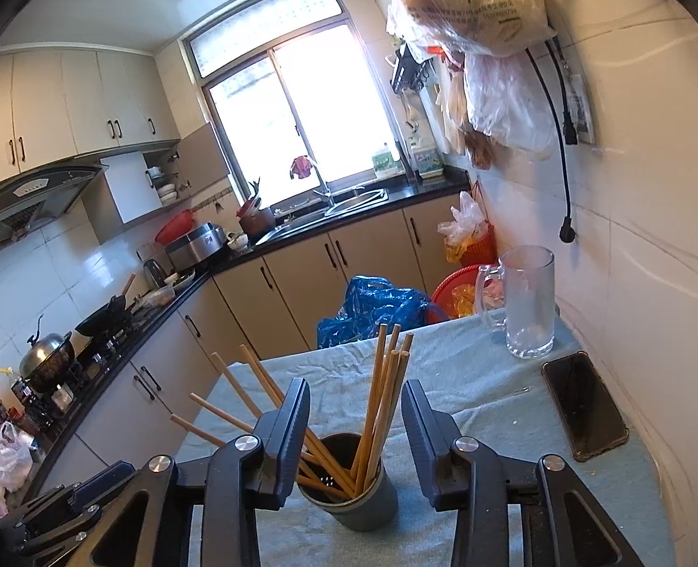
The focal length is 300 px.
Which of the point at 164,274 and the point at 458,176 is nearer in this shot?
the point at 458,176

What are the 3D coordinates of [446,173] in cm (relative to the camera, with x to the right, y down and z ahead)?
(53.6, -62.1, 152.4)

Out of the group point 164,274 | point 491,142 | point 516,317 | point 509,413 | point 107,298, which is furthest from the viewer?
point 164,274

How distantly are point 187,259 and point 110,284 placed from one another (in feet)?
1.765

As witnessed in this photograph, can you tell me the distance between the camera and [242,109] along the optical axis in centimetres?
174.3

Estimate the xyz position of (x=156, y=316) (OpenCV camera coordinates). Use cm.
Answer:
(-86.7, 13.1, 113.1)

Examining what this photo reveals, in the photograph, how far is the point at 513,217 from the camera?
823 millimetres

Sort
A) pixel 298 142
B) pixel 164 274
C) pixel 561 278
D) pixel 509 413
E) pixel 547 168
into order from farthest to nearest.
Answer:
pixel 298 142, pixel 164 274, pixel 561 278, pixel 547 168, pixel 509 413

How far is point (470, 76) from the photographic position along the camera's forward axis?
434 mm

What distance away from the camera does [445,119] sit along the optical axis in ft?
3.138

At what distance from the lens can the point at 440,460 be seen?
69 mm

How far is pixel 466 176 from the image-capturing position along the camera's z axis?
1.221 metres

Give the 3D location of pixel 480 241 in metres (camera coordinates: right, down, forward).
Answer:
(0.514, -0.170, 1.083)

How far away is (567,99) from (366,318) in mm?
785

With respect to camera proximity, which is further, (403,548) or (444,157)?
(444,157)

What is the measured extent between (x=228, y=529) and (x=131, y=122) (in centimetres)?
205.0

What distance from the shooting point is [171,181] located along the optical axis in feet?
5.983

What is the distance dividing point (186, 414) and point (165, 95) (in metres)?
2.132

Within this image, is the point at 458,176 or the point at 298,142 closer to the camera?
the point at 458,176

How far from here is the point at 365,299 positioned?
91.4 centimetres

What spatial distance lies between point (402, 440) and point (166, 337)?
1.184 metres

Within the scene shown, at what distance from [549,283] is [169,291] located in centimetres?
149.6

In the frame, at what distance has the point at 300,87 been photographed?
1648mm
